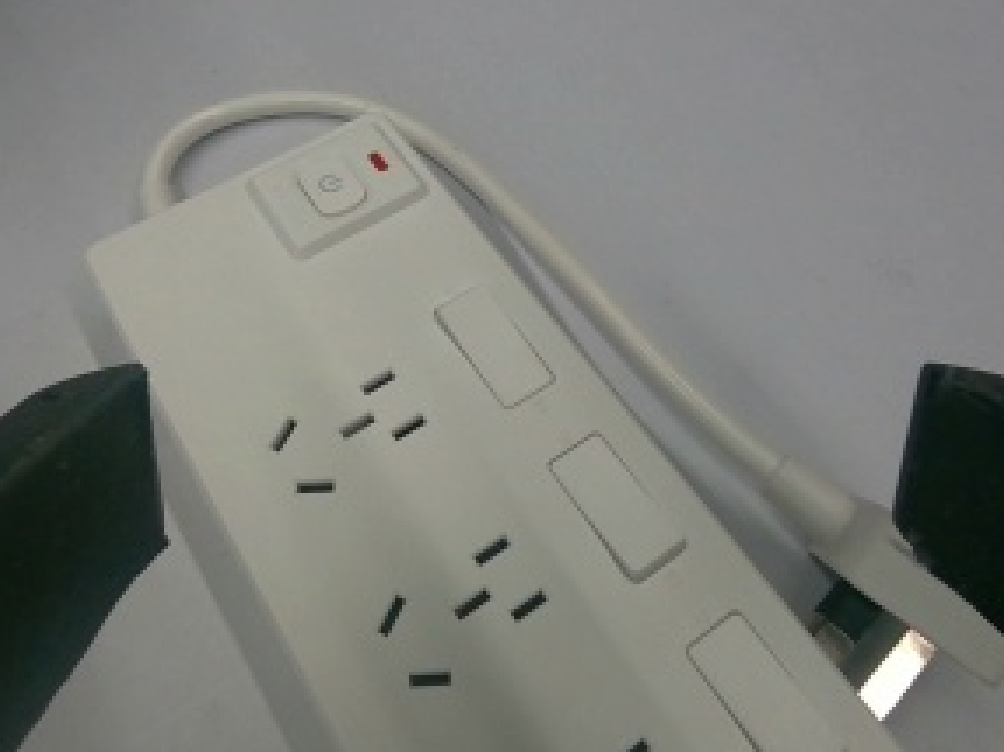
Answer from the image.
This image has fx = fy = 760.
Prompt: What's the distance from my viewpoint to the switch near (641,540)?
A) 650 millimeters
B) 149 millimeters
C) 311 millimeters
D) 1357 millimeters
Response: B

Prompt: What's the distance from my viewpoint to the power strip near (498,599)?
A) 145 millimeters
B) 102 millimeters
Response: A

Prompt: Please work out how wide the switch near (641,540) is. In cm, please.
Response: 1.2 centimeters

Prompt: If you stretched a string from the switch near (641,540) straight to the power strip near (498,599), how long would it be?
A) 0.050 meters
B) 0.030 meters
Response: B

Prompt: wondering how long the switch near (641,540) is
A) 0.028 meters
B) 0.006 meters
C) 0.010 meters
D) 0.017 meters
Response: A

